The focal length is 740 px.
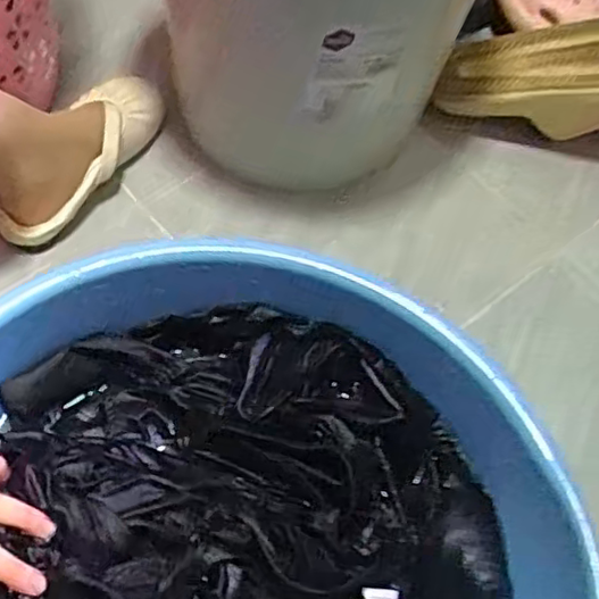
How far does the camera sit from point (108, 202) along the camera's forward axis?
2.637 ft

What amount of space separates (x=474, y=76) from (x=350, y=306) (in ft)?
1.356

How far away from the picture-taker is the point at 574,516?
52.1 cm

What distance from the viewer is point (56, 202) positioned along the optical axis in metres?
0.711

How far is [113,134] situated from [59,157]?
0.327 feet

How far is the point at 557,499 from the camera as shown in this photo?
1.733 feet

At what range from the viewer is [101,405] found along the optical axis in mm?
565

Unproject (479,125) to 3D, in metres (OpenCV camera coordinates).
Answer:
(0.201, -0.196, 0.892)

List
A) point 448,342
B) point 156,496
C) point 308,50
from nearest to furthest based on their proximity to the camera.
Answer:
point 156,496 < point 448,342 < point 308,50

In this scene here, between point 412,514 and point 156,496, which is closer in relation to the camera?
point 156,496

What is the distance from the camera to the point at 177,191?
31.41 inches

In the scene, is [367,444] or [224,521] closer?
[224,521]

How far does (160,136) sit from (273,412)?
0.357m

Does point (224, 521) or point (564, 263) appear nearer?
point (224, 521)

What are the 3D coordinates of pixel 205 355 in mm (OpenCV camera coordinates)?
(-76, 45, 585)

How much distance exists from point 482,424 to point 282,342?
0.528ft

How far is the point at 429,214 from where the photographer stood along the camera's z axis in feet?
2.716

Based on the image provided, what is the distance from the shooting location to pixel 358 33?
62.3 centimetres

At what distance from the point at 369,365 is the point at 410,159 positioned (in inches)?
14.85

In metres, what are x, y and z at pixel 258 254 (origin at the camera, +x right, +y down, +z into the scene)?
(-0.032, -0.034, 0.557)

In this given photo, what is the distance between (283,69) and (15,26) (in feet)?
0.830

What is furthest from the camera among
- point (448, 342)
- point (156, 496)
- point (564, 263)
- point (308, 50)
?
point (564, 263)

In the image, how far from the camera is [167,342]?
0.585 metres
